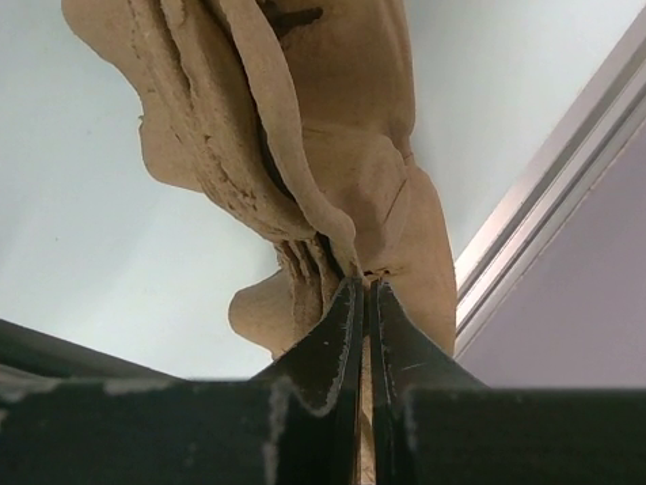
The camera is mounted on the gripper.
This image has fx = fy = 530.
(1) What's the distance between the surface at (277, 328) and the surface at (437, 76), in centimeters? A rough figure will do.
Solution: 14 cm
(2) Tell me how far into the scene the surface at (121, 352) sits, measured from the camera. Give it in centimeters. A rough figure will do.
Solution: 29 cm
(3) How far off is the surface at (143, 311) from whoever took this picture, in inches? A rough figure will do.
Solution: 11 in
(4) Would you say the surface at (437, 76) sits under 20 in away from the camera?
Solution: Yep
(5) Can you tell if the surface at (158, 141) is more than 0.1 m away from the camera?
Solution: Yep
